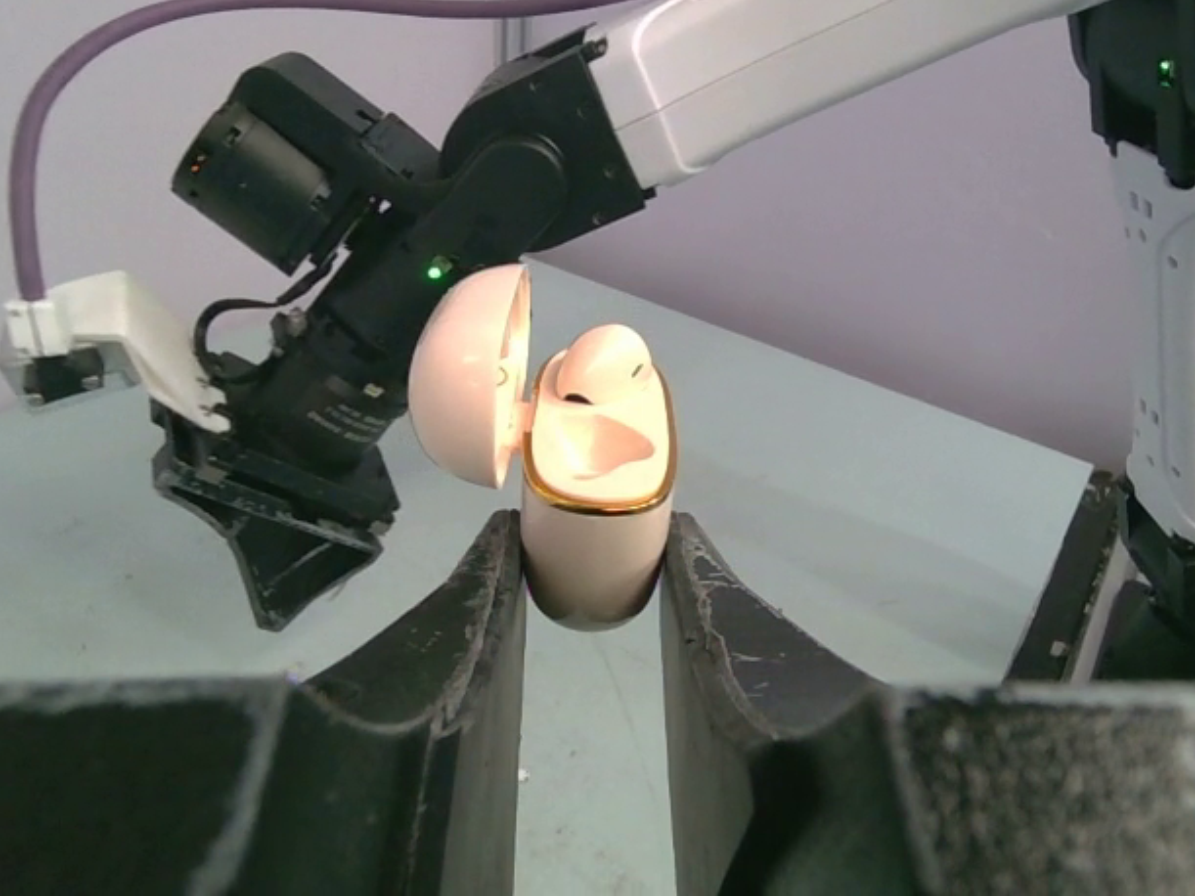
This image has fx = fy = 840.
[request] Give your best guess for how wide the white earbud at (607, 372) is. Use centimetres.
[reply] approximately 1.5 centimetres
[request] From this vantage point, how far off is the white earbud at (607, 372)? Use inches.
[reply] approximately 5.4 inches
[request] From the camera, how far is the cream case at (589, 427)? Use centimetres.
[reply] approximately 12.9 centimetres
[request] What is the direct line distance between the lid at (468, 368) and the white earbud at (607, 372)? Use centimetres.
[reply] approximately 3.1 centimetres
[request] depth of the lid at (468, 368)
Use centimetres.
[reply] approximately 11.1 centimetres
